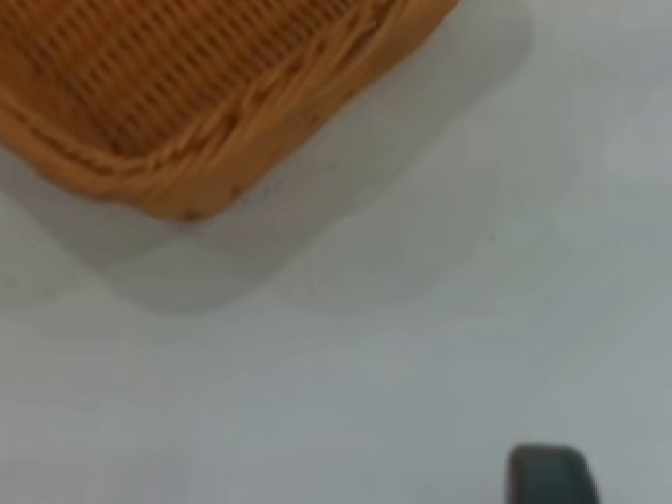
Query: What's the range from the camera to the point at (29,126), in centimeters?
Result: 34.6 centimeters
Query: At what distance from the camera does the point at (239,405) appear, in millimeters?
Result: 427 millimeters
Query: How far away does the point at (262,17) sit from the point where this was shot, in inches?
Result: 18.8 inches
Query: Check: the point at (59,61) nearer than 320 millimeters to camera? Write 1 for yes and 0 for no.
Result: 0
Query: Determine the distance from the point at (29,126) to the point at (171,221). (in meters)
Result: 0.111 meters
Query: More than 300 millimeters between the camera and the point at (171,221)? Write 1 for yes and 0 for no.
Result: 1
